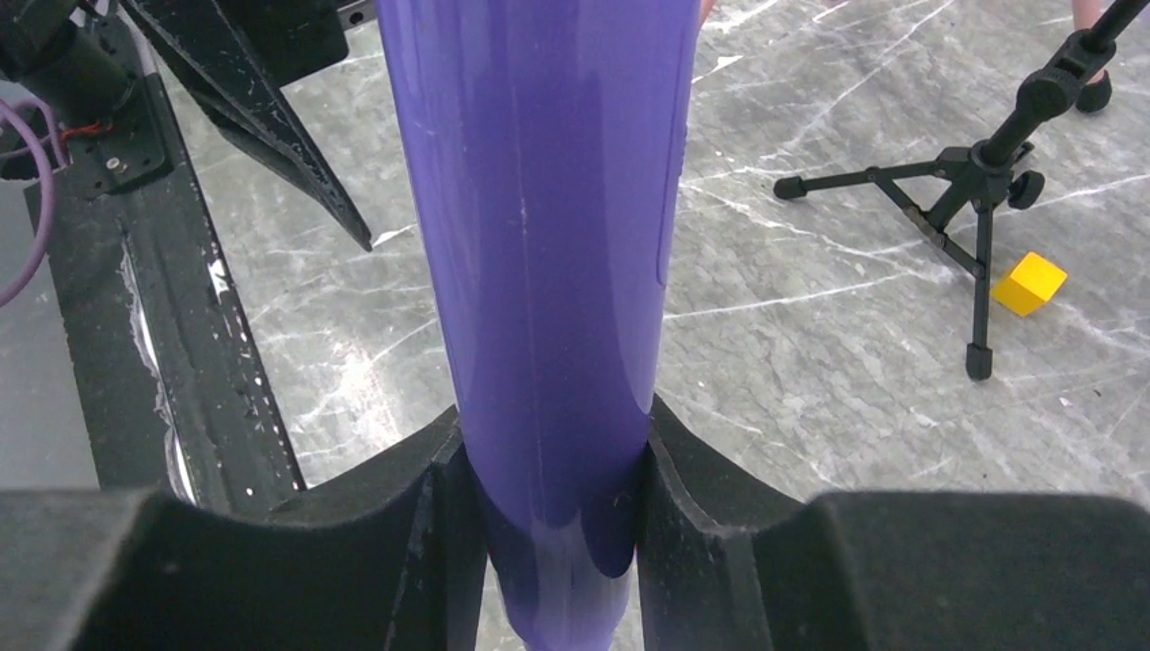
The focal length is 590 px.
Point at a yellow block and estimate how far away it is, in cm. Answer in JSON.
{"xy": [1028, 285], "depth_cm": 35.7}
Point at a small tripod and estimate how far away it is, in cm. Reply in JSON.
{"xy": [975, 168], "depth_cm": 32.3}
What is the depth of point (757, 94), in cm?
45.9
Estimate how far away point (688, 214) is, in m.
0.42
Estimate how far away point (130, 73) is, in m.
0.50
